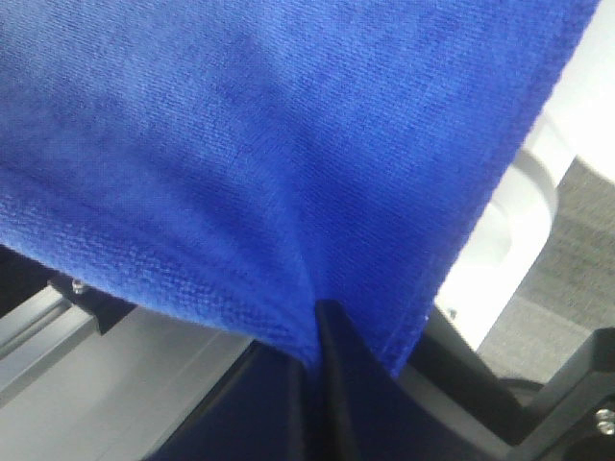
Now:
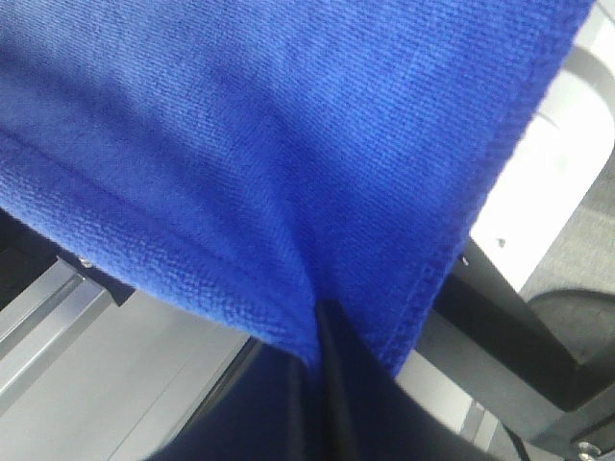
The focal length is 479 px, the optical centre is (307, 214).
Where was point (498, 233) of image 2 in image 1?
[451, 305]
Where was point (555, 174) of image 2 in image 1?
[502, 254]
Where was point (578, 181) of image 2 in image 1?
[521, 262]
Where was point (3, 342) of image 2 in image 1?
out of view
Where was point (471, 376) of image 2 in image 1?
hidden
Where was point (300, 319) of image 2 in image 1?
on the gripper
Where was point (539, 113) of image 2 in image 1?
[490, 200]
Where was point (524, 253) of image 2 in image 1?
[473, 325]
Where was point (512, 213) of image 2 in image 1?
[464, 287]
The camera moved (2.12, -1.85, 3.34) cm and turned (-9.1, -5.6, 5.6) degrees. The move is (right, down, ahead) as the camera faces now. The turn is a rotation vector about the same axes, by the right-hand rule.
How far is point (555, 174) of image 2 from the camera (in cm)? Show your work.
In image 1: (502, 254)
Lens distortion: small
Without the rotation = (502, 254) rotated by (9.1, 5.6, -5.6) degrees = (559, 155)
Parallax in y = 155 - 174 = -19 px
Pixels from centre = 155 - 214 = -59 px
Depth = (focal length * move down - pixels from centre * move ahead) / parallax = (479 * (-1.85) - (-59) * 3.34) / (-19) = (-886.15 - (-197.06)) / (-19) = -689.09 / (-19) = 36.3 cm
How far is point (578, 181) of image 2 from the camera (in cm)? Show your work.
In image 1: (521, 262)
Lens distortion: small
Without the rotation = (521, 262) rotated by (9.1, 5.6, -5.6) degrees = (580, 162)
Parallax in y = 162 - 181 = -19 px
Pixels from centre = 162 - 214 = -52 px
Depth = (focal length * move down - pixels from centre * move ahead) / parallax = (479 * (-1.85) - (-52) * 3.34) / (-19) = (-886.15 - (-173.68)) / (-19) = -712.47 / (-19) = 37.5 cm
